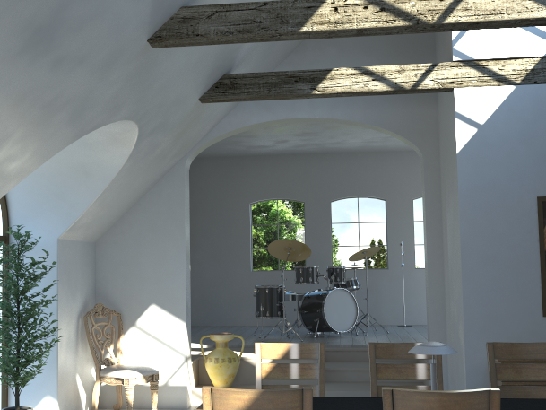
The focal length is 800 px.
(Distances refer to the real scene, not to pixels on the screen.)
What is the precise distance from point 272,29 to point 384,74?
7.08 feet

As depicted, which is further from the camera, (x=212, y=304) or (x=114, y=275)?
(x=212, y=304)

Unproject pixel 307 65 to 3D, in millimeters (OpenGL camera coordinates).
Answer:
(369, 1527, -8703)

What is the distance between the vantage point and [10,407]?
6931 millimetres

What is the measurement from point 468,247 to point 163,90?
3.01 metres

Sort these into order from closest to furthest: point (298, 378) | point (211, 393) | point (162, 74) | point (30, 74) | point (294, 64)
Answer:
point (211, 393), point (30, 74), point (298, 378), point (162, 74), point (294, 64)

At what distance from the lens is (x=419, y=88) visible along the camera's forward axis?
24.0 feet

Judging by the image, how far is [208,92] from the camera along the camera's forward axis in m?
7.49

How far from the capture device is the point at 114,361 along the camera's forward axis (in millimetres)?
8383

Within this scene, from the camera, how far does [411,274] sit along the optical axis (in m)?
13.5

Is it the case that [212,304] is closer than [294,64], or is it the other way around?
[294,64]

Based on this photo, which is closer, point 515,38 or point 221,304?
point 515,38

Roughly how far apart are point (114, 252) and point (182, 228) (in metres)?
0.81

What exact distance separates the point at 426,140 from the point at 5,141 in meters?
4.82

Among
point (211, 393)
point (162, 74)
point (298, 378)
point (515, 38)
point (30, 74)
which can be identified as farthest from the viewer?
point (515, 38)

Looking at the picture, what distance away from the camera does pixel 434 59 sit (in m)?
8.58

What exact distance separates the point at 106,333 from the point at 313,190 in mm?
5925

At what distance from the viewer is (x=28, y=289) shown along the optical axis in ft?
22.4

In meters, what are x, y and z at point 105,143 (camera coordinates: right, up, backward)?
(-1.52, 0.55, -7.12)

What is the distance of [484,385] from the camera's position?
7.05m

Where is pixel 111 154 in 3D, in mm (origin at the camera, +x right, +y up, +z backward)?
(-1486, 462, -7249)

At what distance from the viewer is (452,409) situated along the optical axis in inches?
127

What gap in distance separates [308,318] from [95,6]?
7549mm
